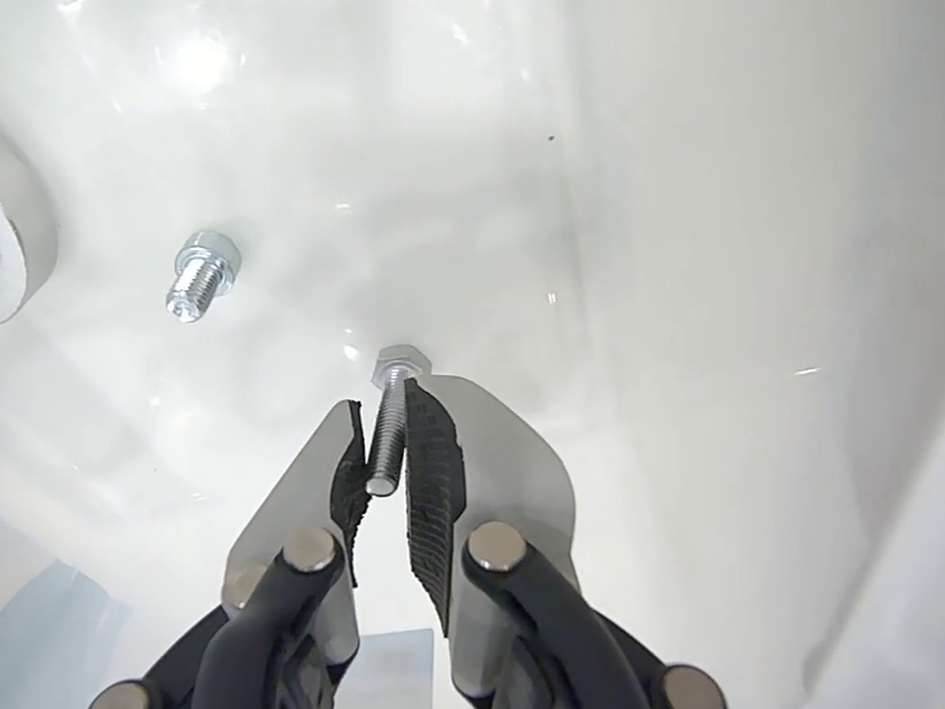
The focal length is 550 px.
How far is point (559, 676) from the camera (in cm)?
7.0
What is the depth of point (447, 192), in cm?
11.1
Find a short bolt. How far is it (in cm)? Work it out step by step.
Location: (197, 275)
Edge pixels: (179, 320), (223, 234)
Size in pixels = sqrt((223 - 179)**2 + (320 - 234)**2) = 97 px
Real size ~ 2.1 cm
Depth = focal length * real size / size in pixels = 550 * 2.1 / 97 = 11.9 cm
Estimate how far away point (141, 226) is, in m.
0.12
